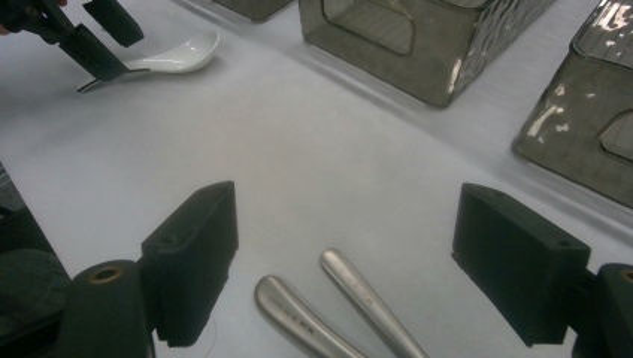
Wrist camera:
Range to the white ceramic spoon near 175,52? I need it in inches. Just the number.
11.6

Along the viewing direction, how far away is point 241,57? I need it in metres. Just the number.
0.295

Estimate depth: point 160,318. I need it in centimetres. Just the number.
6.6

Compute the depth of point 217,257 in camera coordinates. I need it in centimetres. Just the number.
8.2

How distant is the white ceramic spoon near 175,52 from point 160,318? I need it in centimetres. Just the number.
28.7

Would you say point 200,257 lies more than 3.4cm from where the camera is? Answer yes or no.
Yes.

